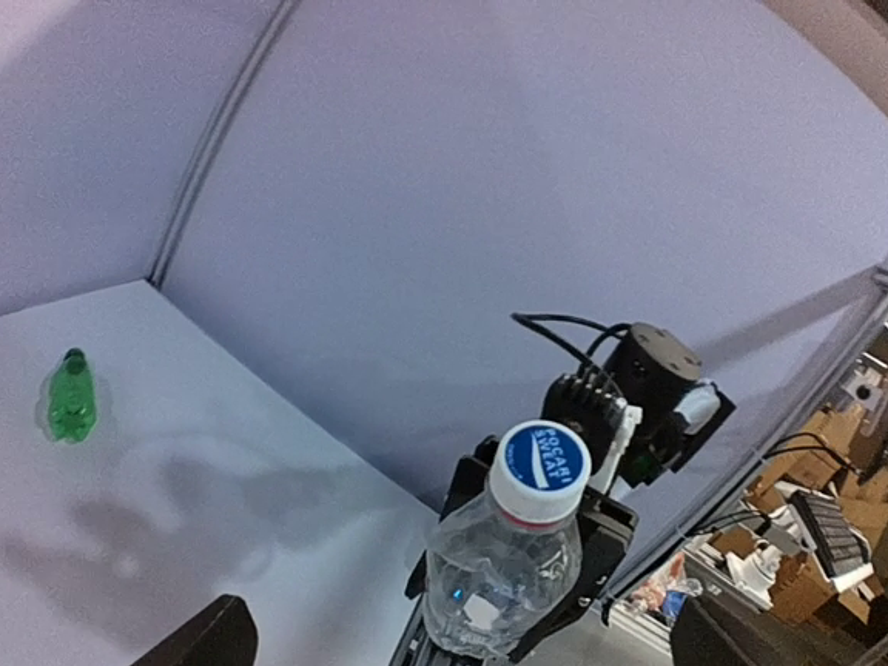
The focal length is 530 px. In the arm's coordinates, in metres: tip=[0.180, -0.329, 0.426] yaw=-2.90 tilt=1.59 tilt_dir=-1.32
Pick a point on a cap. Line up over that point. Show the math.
Cap: at (540, 463)
Spot straight below the gripper: below the picture
Gap right in the picture ≈ 0.019 m
Gap up in the picture ≈ 0.063 m
Picture right, in the arm's axes = (cos(yaw), sin(yaw)) = (cos(-2.90), sin(-2.90)) = (-0.971, -0.239)
Picture up, in the arm's axes = (-sin(yaw), cos(yaw)) = (0.239, -0.971)
Move = gap right × picture right + gap up × picture up = 0.019 × (-0.971, -0.239) + 0.063 × (0.239, -0.971) = (-0.003, -0.066) m
Target = tip + move = (0.180, -0.329) + (-0.003, -0.066) = (0.177, -0.395) m
Distance to move = √((-0.003)² + (-0.066)²) = 0.066 m
Already lined up (within 0.02 m)? 0.066 ≥ 0.02, so no
